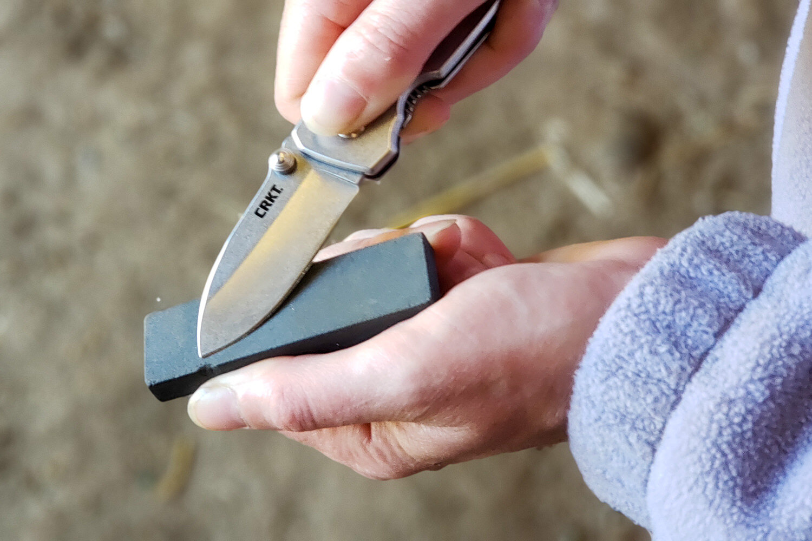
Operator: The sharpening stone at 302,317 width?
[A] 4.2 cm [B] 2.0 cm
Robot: B
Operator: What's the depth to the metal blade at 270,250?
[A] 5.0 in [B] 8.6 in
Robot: B
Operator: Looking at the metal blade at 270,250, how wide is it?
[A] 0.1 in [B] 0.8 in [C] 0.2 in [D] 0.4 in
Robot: B
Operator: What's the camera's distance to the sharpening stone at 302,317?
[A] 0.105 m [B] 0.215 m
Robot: B
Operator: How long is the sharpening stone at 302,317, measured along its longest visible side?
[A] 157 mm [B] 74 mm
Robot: B
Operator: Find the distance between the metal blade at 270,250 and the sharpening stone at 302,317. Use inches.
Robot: 0.7 in
